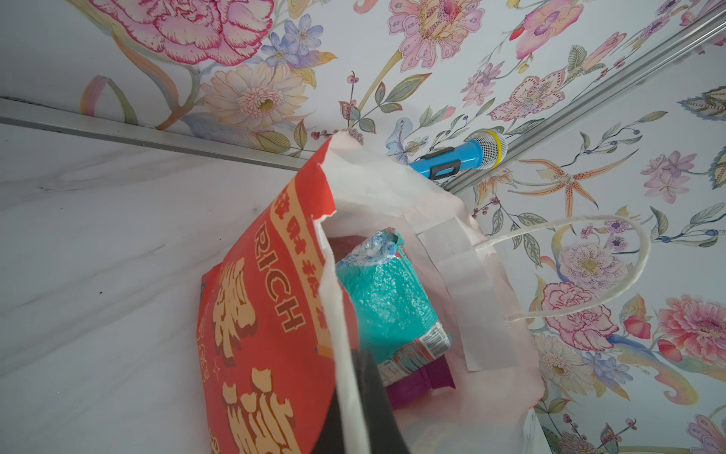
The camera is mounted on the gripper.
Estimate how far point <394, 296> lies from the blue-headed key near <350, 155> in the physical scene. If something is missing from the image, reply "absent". absent
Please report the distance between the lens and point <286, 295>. 5.2 inches
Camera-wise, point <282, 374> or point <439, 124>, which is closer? point <282, 374>
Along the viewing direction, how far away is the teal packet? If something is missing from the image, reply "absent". 6.8 inches
